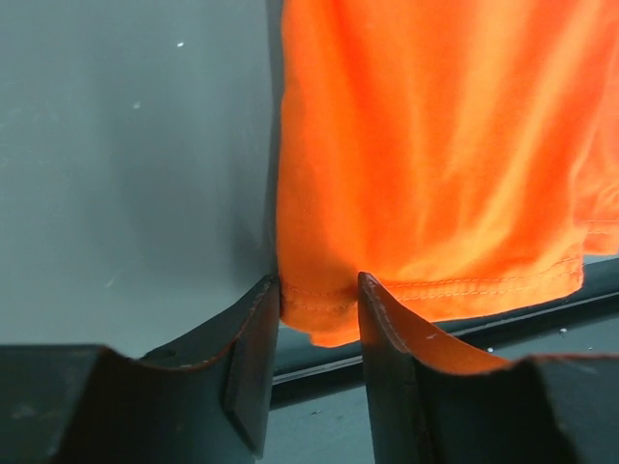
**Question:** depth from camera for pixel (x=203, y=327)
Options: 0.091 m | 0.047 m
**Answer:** 0.091 m

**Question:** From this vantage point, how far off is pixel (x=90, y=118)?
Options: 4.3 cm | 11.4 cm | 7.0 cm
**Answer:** 11.4 cm

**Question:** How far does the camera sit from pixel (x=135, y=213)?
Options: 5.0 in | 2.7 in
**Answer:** 5.0 in

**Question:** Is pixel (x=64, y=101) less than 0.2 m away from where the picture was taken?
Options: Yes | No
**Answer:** Yes

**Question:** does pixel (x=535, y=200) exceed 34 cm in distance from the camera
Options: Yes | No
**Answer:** No

